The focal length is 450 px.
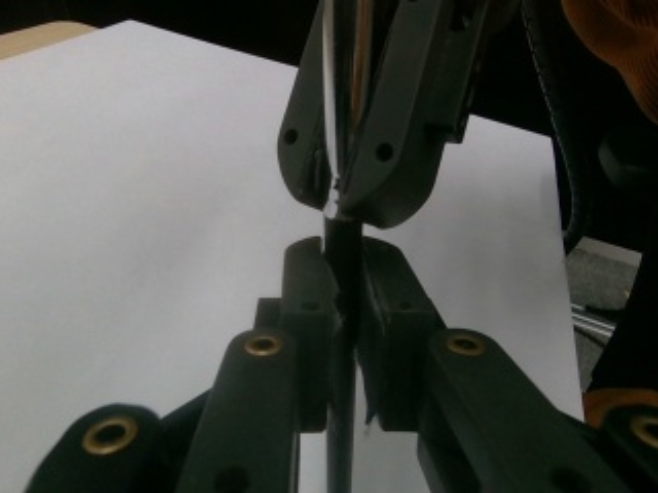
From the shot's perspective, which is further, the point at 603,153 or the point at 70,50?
the point at 70,50

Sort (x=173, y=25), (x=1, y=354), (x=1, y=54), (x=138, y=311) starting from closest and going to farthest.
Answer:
(x=1, y=354) → (x=138, y=311) → (x=1, y=54) → (x=173, y=25)

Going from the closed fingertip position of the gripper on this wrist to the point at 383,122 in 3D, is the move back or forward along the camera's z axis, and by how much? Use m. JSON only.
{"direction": "back", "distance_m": 0.046}

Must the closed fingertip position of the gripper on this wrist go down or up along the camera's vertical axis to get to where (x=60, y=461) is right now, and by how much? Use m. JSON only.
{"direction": "down", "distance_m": 0.018}

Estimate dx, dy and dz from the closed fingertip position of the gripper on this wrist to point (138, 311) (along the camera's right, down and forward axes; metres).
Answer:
(-0.094, 0.025, 0.096)

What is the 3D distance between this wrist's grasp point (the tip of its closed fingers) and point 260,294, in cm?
12.7

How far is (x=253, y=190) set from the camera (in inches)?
11.99

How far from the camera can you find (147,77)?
41.0 centimetres

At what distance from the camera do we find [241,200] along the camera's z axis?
0.958 ft

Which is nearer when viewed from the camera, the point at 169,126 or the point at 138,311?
the point at 138,311

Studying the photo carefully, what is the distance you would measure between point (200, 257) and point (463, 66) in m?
0.199

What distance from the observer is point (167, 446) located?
0.058 meters

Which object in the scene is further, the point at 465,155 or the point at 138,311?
the point at 465,155

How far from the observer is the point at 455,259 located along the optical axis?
0.288 meters

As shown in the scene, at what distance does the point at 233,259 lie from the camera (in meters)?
0.248

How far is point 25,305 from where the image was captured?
0.645 ft

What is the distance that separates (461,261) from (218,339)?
0.162 metres

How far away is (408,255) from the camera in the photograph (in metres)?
0.282

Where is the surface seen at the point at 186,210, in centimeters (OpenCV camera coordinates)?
(-9.0, -2.3, 27.3)

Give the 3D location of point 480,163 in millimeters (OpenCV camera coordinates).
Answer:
(131, -73, 400)

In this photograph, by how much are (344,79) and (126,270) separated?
19.2 centimetres

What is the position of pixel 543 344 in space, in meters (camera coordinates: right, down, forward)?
(0.115, 0.052, 0.247)

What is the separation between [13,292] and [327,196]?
0.194 metres

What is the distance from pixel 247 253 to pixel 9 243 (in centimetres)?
12.7

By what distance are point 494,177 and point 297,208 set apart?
18.5 centimetres

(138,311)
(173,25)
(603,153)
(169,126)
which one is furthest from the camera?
(173,25)

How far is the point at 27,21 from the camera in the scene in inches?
44.49
